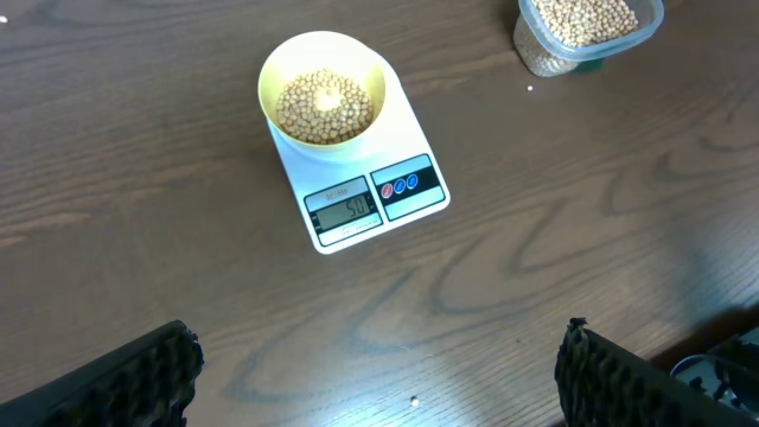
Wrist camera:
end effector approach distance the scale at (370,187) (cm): 30.0
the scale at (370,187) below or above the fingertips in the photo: above
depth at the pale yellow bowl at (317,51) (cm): 37.9
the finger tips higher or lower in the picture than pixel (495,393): higher
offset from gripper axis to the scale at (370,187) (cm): left: 1.3, down: 8.0
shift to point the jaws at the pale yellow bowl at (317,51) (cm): left: 6.5, up: 4.9
